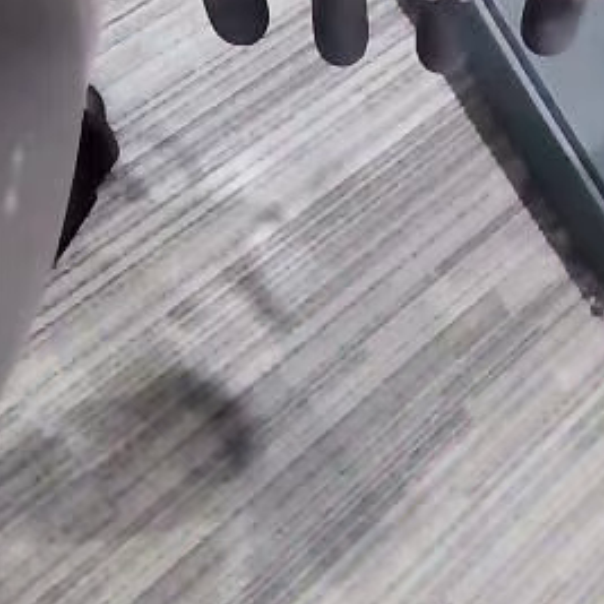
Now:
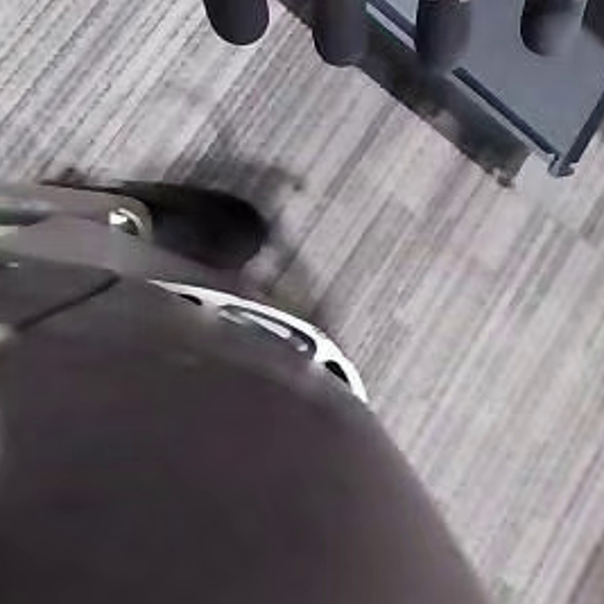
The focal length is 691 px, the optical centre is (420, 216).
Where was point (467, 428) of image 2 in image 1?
[496, 540]
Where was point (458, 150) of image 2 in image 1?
[563, 267]
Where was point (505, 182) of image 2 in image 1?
[597, 311]
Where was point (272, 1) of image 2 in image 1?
[447, 88]
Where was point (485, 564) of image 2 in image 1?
out of view
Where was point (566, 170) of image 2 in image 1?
out of view
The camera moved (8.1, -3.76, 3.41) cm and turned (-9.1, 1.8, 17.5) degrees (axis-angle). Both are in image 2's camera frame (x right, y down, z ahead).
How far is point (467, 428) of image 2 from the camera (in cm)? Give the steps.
Same point in image 1: (496, 540)
Lens distortion: small
Corrected for the turn = (496, 540) rotated by (9.1, -1.8, -17.5) degrees = (543, 383)
Shift in x = 543 − 467 = 76 px
Pixels from centre = 543 − 420 = 123 px
Depth = (focal length × move right − pixels from centre × move ahead) ÷ shift = (691 × 8.1 − 123 × 3.41) ÷ 76 = (5597.1 − 419.43) ÷ 76 = 5177.67 ÷ 76 = 68.1 cm
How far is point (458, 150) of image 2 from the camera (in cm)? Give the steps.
Same point in image 1: (563, 267)
Lens distortion: small
Corrected for the turn = (563, 267) rotated by (9.1, -1.8, -17.5) degrees = (534, 117)
Shift in x = 534 − 458 = 76 px
Pixels from centre = 534 − 420 = 114 px
Depth = (focal length × move right − pixels from centre × move ahead) ÷ shift = (691 × 8.1 − 114 × 3.41) ÷ 76 = (5597.1 − 388.74) ÷ 76 = 5208.36 ÷ 76 = 68.5 cm
